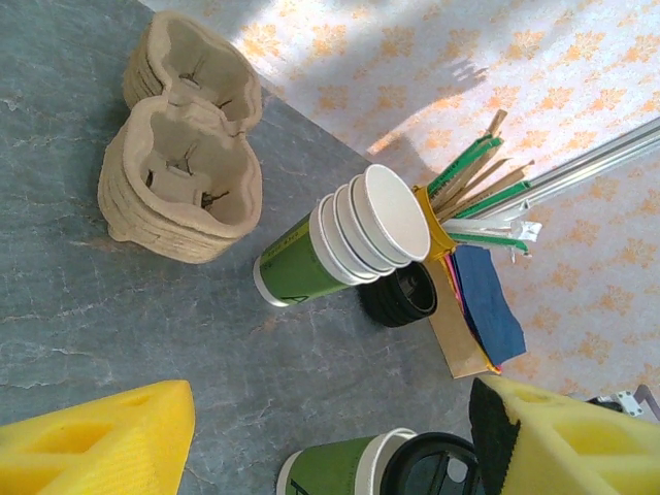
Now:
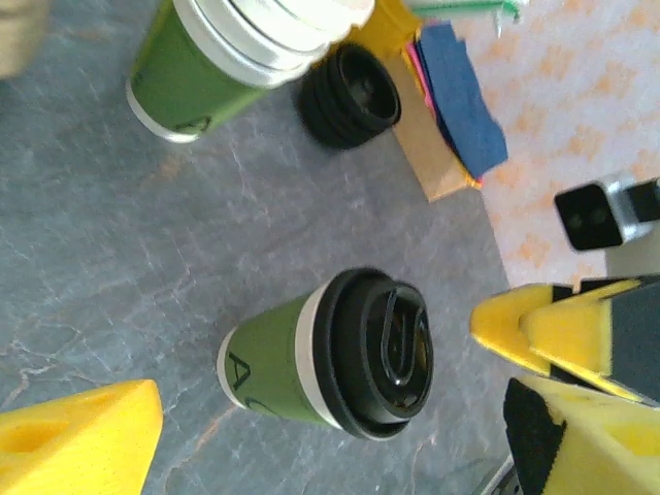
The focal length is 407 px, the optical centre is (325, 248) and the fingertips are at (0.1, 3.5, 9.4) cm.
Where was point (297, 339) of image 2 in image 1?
[359, 469]
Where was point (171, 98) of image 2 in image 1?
[287, 281]
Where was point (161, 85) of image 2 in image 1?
[282, 271]
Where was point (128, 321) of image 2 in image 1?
[226, 434]
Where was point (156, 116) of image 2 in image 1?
[271, 289]
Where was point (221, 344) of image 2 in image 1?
[281, 469]
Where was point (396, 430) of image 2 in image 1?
out of view
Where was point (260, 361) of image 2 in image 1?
[320, 487]
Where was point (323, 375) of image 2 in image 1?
out of view
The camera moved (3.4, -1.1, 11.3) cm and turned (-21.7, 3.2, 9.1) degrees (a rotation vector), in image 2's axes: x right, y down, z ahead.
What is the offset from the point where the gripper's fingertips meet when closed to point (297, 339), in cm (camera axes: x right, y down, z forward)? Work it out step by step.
Same point in image 1: (359, 469)
Lens distortion: small
Corrected for the turn = (359, 469) rotated by (21.7, -3.2, -9.1) degrees = (353, 291)
Disparity in x = 353 - 297 = 56 px
Pixels from centre = 353 - 325 = 28 px
Depth = (focal length × move right - pixels from centre × move ahead) / disparity = (407 × 3.4 - 28 × 11.3) / 56 = (1383.8 - 316.4) / 56 = 1067.4 / 56 = 19.1 cm
Right of the camera = (x - centre x) × depth / focal length = (297 - 325) × 19.1 / 407 = -1.3 cm
Down from the camera = (y - centre y) × depth / focal length = (339 - 248) × 19.1 / 407 = 4.3 cm
Offset = (right, down, depth) - fingertips = (-1.3, 4.3, 19.1) - (0.1, 3.5, 9.4) = (-1.4, 0.8, 9.7) cm
Is that point where the fingertips would close? no
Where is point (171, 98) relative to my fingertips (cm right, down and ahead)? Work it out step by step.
Same point in image 1: (287, 281)
Lens distortion: small
Corrected for the turn = (287, 281) rotated by (21.7, -3.2, -9.1) degrees = (255, 131)
Disparity in x = 255 - 171 = 84 px
Pixels from centre = 255 - 325 = -70 px
Depth = (focal length × move right - pixels from centre × move ahead) / disparity = (407 × 3.4 - (-70) × 11.3) / 84 = (1383.8 - (-791)) / 84 = 2174.8 / 84 = 25.9 cm
Right of the camera = (x - centre x) × depth / focal length = (171 - 325) × 25.9 / 407 = -9.8 cm
Down from the camera = (y - centre y) × depth / focal length = (98 - 248) × 25.9 / 407 = -9.5 cm
Offset = (right, down, depth) - fingertips = (-9.8, -9.5, 25.9) - (0.1, 3.5, 9.4) = (-9.9, -13.0, 16.5) cm
Is that point where the fingertips would close? no
